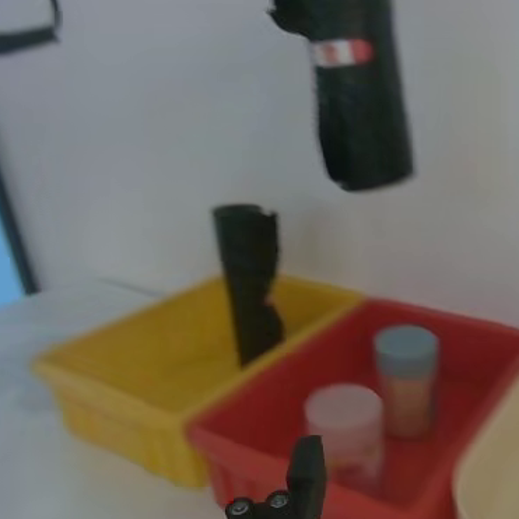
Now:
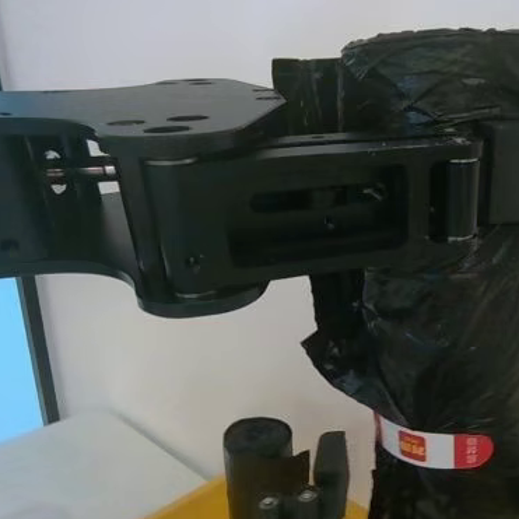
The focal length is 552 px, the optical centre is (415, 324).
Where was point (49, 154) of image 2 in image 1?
out of view
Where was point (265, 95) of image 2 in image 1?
out of view
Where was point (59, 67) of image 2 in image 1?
out of view
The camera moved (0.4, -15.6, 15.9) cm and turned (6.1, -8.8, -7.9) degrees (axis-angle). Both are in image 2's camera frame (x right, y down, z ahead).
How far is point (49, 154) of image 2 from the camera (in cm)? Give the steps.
Match in image 1: out of view, so can't triangulate
Estimated depth ≈ 9.9 cm
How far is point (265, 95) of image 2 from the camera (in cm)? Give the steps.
Match in image 1: out of view, so can't triangulate
Estimated depth ≈ 11.4 cm
